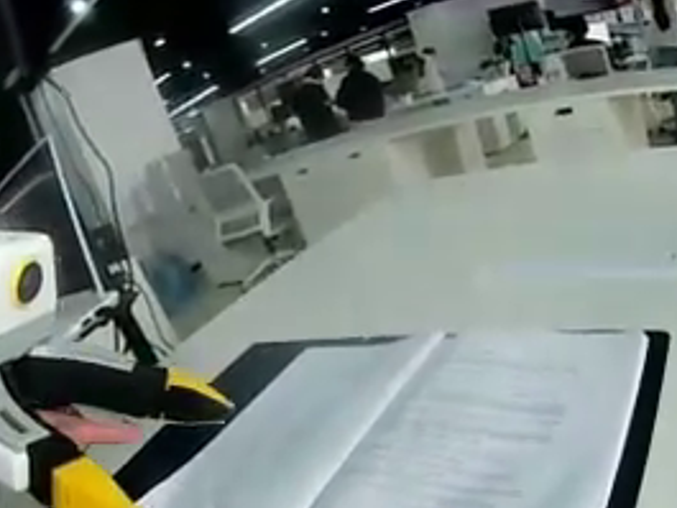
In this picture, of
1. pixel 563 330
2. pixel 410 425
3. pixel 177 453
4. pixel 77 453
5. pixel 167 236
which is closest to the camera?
pixel 77 453

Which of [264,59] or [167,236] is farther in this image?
[264,59]

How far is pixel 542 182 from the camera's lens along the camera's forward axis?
0.91 metres

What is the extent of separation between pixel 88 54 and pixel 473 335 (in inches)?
201.52

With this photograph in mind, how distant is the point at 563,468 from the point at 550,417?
52mm

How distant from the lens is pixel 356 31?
5.52 m

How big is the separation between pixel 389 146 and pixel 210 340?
7.206ft

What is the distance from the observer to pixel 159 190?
406.0 centimetres

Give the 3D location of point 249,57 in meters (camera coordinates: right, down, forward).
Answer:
(-0.964, -2.111, 5.409)

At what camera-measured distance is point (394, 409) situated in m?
0.40

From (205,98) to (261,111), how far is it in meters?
0.60

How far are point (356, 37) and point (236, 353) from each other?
5471mm

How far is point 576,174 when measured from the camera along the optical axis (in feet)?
2.96

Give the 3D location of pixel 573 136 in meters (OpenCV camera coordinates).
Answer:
(1.021, -0.577, 2.245)

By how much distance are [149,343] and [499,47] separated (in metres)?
5.47

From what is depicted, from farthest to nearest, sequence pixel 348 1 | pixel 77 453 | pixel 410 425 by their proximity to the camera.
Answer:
pixel 348 1 > pixel 410 425 > pixel 77 453

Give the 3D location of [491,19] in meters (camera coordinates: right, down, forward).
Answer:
(1.512, -2.619, 5.290)

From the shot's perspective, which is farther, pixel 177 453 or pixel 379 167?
pixel 379 167

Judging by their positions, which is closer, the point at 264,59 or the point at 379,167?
the point at 379,167

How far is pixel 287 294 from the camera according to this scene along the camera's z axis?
82.3 cm

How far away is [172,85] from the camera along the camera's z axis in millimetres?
5002

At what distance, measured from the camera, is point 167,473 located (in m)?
0.46

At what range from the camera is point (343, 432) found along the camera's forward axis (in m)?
0.40
